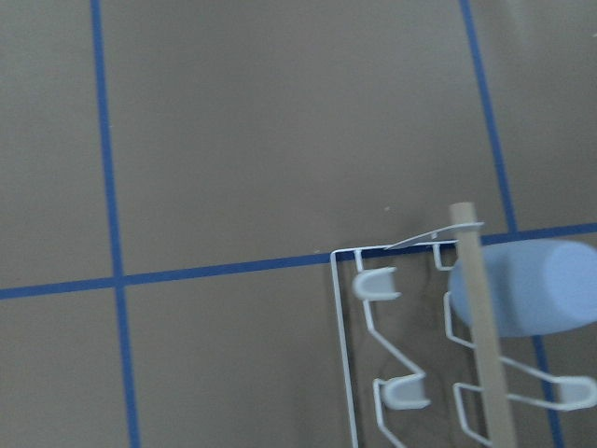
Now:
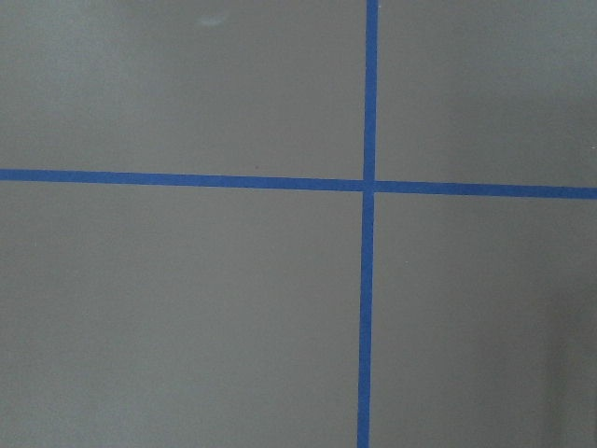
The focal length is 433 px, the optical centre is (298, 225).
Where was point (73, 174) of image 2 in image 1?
out of view
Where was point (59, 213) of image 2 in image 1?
out of view
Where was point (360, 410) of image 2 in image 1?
out of view
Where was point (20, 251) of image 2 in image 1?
out of view
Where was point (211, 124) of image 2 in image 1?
out of view
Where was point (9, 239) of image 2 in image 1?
out of view
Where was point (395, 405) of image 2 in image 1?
out of view
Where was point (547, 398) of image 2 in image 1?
out of view
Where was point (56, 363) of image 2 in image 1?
out of view
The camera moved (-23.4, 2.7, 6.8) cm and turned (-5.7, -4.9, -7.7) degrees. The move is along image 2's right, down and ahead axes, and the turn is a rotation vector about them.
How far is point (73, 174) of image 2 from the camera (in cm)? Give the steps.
In image 1: out of view, so can't triangulate
Depth ≈ 37.7 cm
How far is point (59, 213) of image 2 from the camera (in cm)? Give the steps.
In image 1: out of view, so can't triangulate
Depth ≈ 37.7 cm
